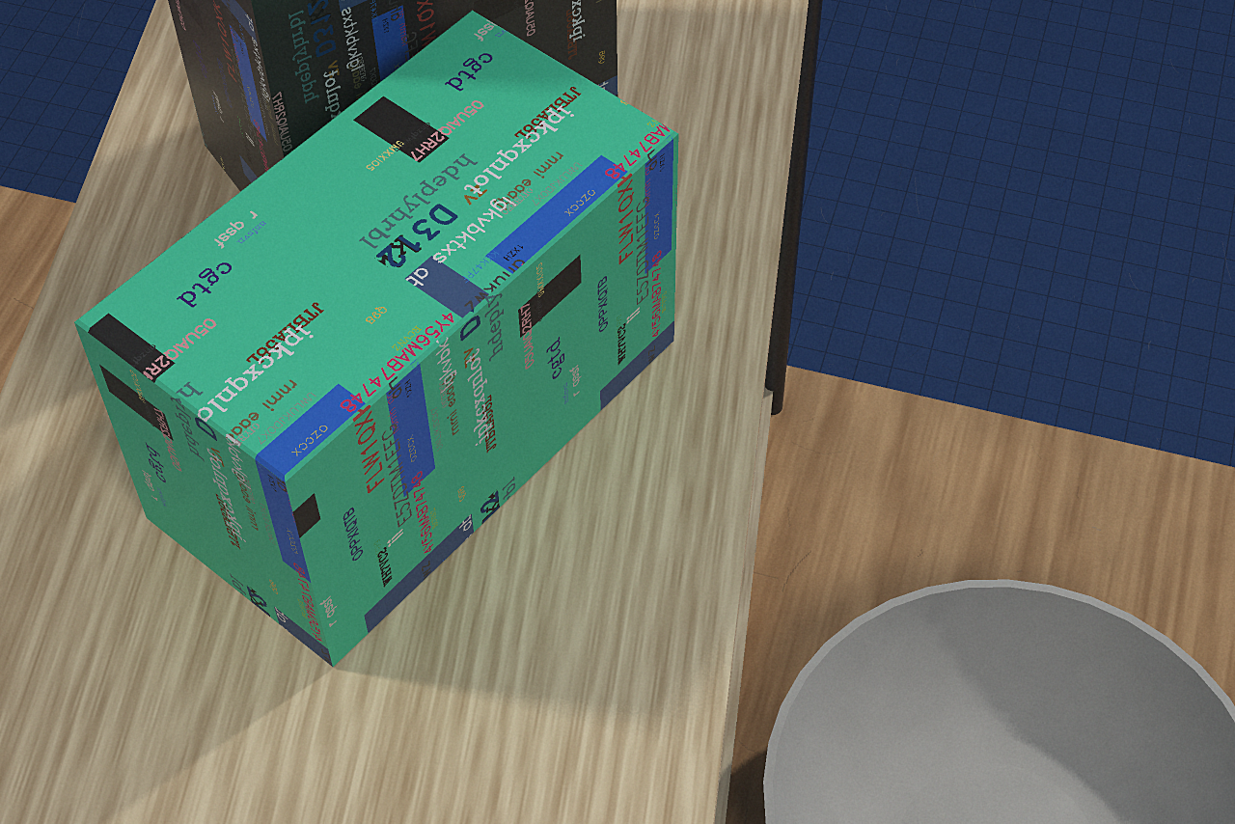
How far is the box at <393, 328> located from pixel <58, 268>?
Answer: about 15.0 centimetres
What's the 3D distance pixel <118, 65> to pixel <809, 734>?
Answer: about 157.2 centimetres
Depth to the box at <393, 328>, please.
Answer: about 40.7 centimetres
Checking: how far is pixel <118, 65> from my camera right now?
Answer: about 204.0 centimetres
If I'm looking through this camera, how far away is pixel <169, 156>?
Answer: about 54.0 centimetres
